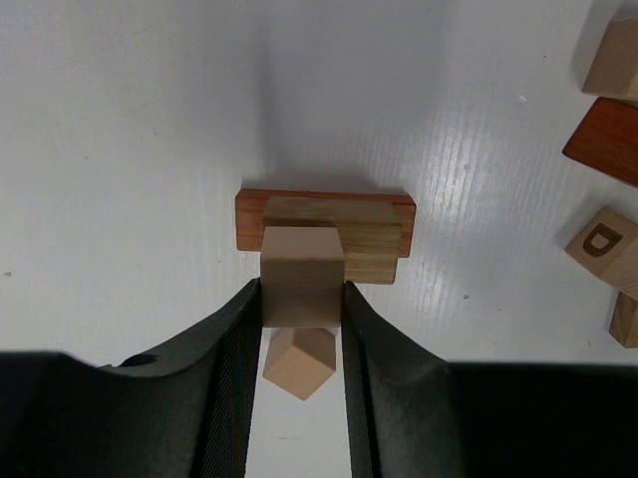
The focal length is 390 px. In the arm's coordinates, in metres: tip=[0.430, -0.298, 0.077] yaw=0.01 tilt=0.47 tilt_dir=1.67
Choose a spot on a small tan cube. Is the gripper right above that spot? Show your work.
Small tan cube: pixel (302, 354)
Spot straight below the gripper: (302, 287)
Gap right in the picture ≈ -0.004 m
Gap up in the picture ≈ -0.065 m
Picture right, in the arm's axes = (cos(yaw), sin(yaw)) = (cos(0.01), sin(0.01)) = (1.000, 0.010)
Picture up, in the arm's axes = (-sin(yaw), cos(yaw)) = (-0.010, 1.000)
Move = gap right × picture right + gap up × picture up = -0.004 × (1.000, 0.010) + (-0.065) × (-0.010, 1.000) = (-0.003, -0.065) m
Target = tip + move = (0.430, -0.298) + (-0.003, -0.065) = (0.427, -0.363) m
Distance to move = √((-0.003)² + (-0.065)²) = 0.065 m
Lined up (within 0.02 m)? 0.065 ≥ 0.02, so no
